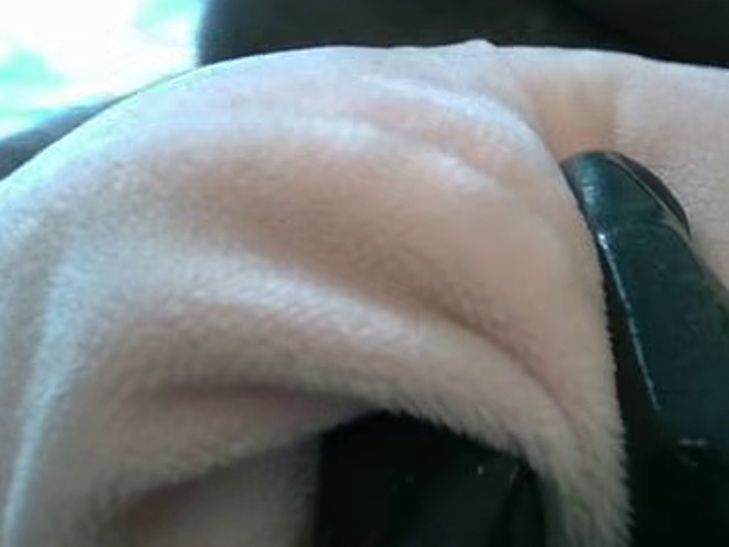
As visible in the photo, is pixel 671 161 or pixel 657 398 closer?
pixel 657 398

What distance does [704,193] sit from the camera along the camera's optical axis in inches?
3.58

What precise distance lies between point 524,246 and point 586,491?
1.8 centimetres

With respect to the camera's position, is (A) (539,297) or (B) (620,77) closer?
(A) (539,297)

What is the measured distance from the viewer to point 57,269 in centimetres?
6.4

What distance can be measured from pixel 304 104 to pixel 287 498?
0.03m

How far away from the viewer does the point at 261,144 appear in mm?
61

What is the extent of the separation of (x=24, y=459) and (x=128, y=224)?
0.065 feet

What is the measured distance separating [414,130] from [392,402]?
0.02 meters

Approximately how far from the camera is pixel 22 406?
0.07 m

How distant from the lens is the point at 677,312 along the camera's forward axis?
57 mm

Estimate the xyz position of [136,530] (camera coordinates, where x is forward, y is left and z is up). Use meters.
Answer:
(0.063, 0.018, -0.020)

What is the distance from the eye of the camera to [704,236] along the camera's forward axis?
8.8 cm

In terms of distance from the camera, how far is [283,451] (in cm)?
6.0

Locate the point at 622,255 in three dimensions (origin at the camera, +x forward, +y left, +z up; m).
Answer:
(0.063, -0.021, 0.002)

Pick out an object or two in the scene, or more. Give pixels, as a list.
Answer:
- bunched fabric (283, 289)

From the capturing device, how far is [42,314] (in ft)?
0.21
